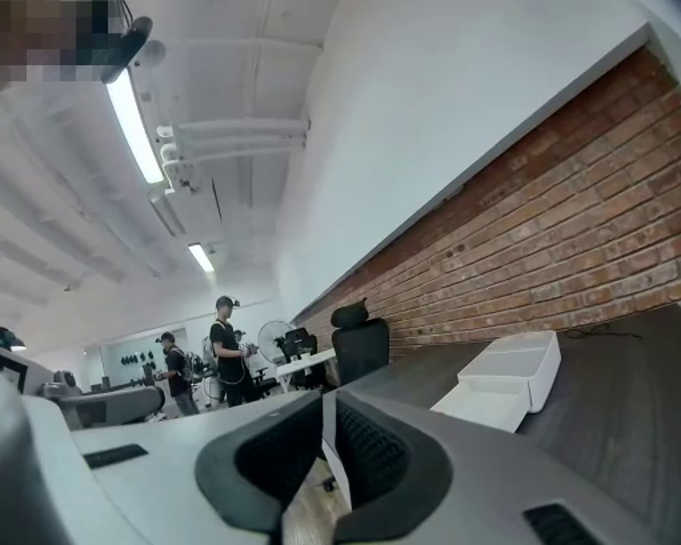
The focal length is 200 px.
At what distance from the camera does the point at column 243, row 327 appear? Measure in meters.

4.56 m

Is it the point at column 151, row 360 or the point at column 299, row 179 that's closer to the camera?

the point at column 299, row 179

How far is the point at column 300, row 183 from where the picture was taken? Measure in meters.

2.18 m

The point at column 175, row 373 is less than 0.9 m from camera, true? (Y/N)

N

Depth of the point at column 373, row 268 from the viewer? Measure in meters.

1.54 m

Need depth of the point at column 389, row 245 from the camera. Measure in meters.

1.34 m

